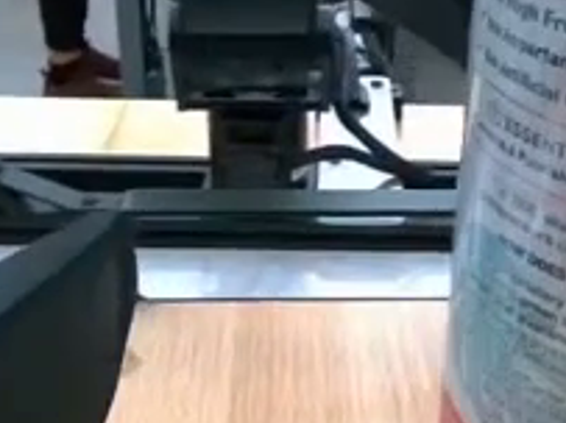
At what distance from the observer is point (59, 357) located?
3.55 inches

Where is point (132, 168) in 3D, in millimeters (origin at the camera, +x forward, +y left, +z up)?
(567, 91, 28)

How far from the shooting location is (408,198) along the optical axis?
20.37 inches

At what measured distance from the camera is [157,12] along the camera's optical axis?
6.459 feet

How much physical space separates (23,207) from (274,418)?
0.343m

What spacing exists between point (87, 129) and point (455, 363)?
541 mm

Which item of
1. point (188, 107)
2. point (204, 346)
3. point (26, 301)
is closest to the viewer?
point (26, 301)

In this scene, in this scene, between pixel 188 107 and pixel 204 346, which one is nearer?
pixel 204 346

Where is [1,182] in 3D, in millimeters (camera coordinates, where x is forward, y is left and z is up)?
(519, 155, 18)

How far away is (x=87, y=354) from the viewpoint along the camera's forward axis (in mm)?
96

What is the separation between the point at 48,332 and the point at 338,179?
0.470 m

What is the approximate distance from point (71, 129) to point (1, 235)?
0.138 metres

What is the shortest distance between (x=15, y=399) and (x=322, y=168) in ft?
1.577

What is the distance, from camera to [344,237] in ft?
1.690

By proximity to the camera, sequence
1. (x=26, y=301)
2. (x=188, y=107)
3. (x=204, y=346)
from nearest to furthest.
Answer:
(x=26, y=301) < (x=204, y=346) < (x=188, y=107)

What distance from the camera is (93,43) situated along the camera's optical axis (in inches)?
98.51

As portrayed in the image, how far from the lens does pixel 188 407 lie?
0.219 meters

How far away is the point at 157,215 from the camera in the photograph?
523 mm

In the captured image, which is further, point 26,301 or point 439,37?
point 439,37

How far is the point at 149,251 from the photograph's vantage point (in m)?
0.523

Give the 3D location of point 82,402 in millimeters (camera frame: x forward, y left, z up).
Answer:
(97, 20, -19)

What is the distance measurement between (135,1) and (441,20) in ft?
6.038
